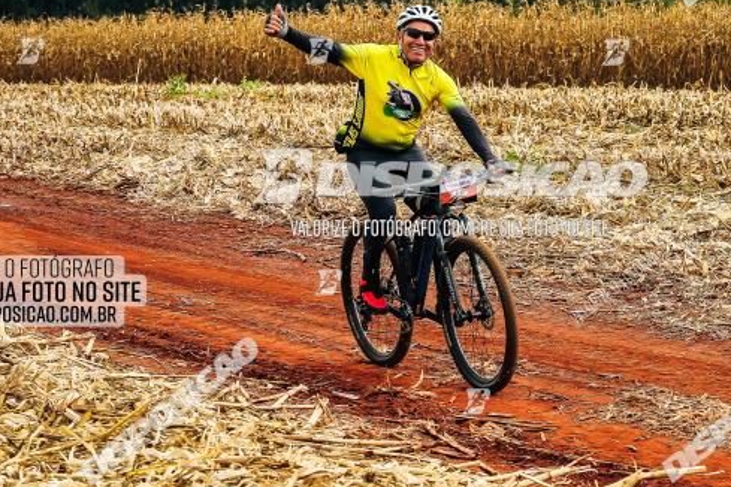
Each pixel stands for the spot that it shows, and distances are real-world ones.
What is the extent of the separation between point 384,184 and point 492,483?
257 cm

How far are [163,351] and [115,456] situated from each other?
112 inches

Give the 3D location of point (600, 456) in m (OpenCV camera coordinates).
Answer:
(1.37, 1.24, 7.09)

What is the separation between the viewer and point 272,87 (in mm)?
28696

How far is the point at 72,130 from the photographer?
20.8 meters

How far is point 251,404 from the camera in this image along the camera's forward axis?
7872 millimetres

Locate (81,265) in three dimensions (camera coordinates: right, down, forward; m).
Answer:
(-2.80, 0.21, 12.42)

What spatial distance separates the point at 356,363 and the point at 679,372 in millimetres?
2362

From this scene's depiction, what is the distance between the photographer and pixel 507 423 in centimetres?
766

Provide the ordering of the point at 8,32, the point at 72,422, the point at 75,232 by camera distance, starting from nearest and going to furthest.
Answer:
the point at 72,422 → the point at 75,232 → the point at 8,32

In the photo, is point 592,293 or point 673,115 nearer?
point 592,293

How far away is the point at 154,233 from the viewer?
14047 mm

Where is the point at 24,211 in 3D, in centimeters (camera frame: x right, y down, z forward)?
(-419, -40, 1551)

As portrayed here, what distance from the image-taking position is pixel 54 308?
35.0 ft

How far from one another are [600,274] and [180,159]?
812cm

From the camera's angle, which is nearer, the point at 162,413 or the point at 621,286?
the point at 162,413

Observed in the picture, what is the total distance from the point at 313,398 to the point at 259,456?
59.7 inches

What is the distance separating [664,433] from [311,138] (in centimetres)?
1226

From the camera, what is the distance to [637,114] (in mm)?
19443

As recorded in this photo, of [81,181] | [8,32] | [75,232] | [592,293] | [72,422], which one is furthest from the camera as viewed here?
[8,32]

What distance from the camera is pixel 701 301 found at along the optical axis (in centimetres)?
1045

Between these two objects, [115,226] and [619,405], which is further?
[115,226]

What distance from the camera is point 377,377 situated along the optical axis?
8.77 meters
